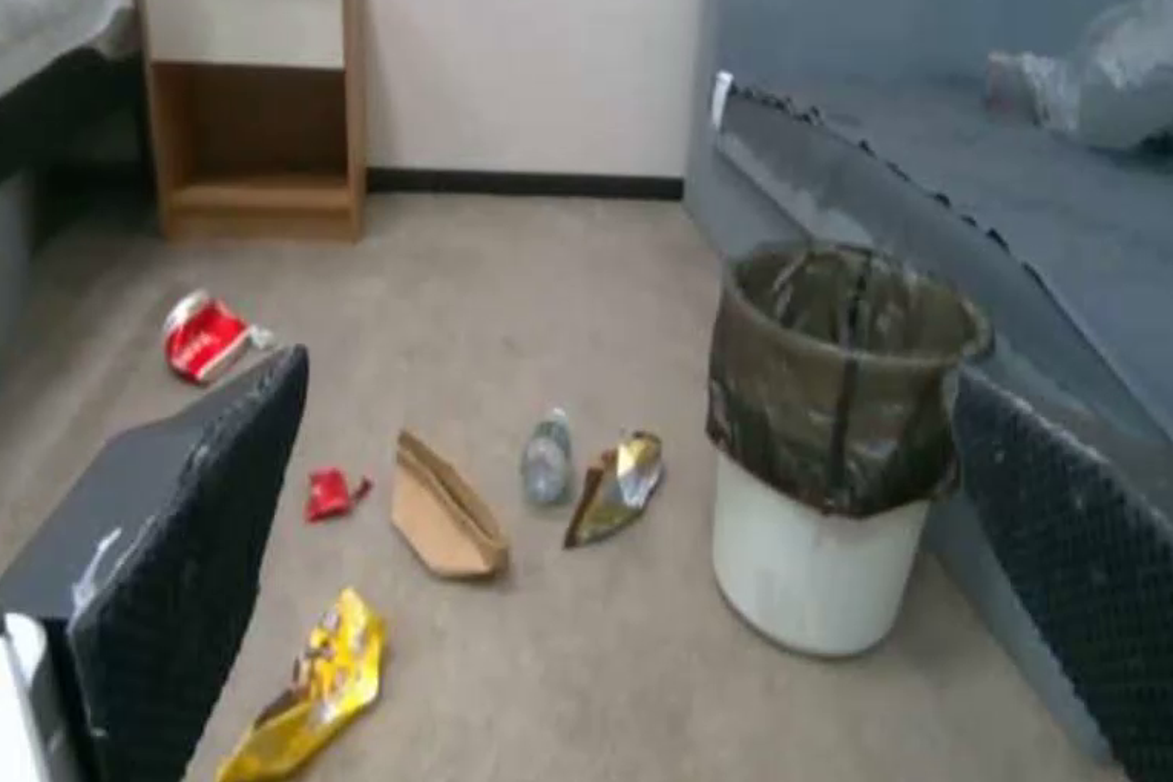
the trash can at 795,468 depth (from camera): 68 centimetres.
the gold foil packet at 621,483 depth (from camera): 92 centimetres.
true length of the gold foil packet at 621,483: 16 centimetres.
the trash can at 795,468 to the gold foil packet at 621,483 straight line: 27 centimetres.
